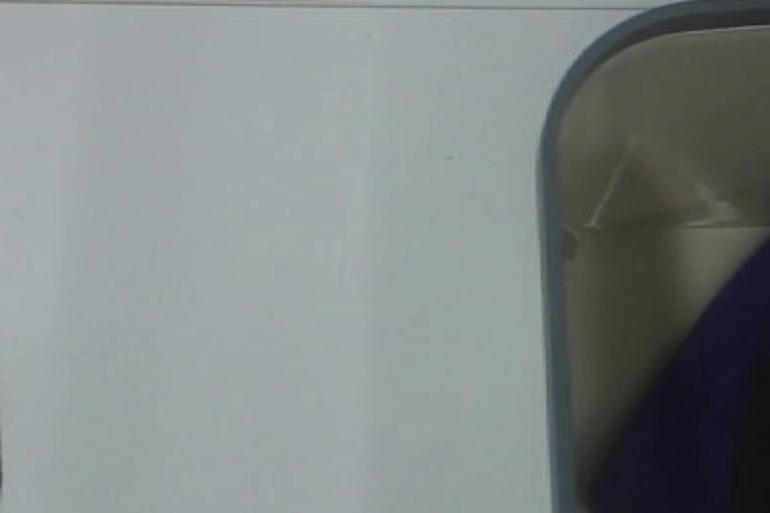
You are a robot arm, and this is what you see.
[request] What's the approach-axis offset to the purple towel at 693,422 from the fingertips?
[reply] About 25.6 cm.
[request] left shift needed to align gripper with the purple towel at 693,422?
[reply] Nope.
